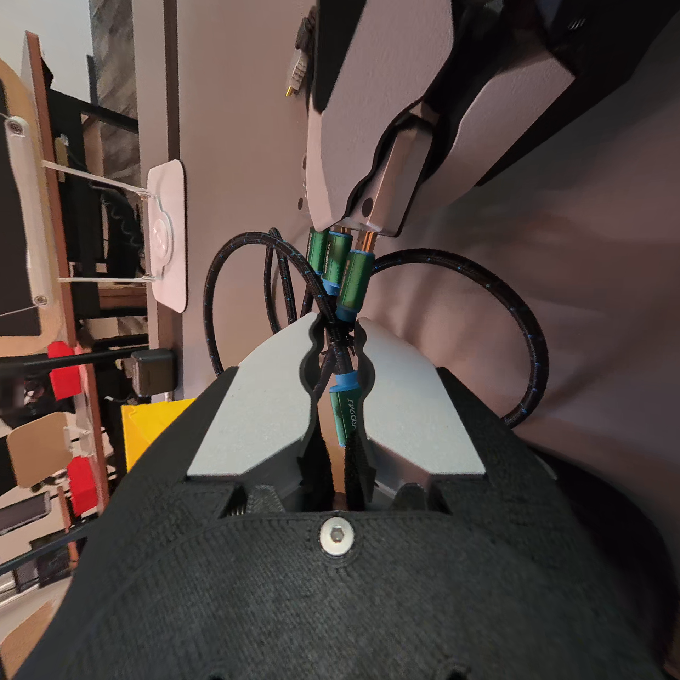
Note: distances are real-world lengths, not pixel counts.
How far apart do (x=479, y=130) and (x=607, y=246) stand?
0.083m

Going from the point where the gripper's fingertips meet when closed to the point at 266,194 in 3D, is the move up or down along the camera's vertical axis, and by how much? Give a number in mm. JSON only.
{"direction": "up", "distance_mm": 138}

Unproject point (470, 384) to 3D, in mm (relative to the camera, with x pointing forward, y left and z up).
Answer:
(175, -80, -27)

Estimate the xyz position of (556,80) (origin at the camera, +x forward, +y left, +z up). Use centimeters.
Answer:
(8.7, -6.6, 7.9)

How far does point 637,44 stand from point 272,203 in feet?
0.848

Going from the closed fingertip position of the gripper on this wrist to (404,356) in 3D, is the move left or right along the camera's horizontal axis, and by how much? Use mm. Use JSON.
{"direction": "right", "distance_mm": 23}

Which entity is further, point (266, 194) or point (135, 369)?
point (135, 369)

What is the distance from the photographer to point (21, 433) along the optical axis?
1371 mm

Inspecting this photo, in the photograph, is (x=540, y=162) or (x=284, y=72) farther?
(x=284, y=72)

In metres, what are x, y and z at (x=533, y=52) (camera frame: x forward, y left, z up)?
(0.083, -0.056, 0.083)

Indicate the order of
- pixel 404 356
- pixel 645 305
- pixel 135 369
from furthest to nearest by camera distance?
1. pixel 135 369
2. pixel 645 305
3. pixel 404 356

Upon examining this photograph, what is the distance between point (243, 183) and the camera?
314 mm

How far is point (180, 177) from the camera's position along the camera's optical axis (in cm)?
41.2

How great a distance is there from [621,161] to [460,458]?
149 mm

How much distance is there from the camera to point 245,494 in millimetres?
62

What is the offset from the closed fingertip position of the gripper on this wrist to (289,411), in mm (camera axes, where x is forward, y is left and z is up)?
(-65, 13, -29)

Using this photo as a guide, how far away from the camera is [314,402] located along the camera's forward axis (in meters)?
0.080

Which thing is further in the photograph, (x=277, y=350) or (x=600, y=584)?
(x=277, y=350)

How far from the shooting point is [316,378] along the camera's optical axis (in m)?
0.107

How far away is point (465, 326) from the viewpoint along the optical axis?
6.81 inches

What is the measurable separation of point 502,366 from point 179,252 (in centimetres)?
47.1

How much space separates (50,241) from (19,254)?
0.035 metres

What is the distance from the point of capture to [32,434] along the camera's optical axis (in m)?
1.414

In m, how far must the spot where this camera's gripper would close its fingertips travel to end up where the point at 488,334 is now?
0.089

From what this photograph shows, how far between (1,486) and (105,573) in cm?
211.1

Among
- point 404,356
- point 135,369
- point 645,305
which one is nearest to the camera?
point 404,356

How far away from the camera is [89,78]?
3.187m
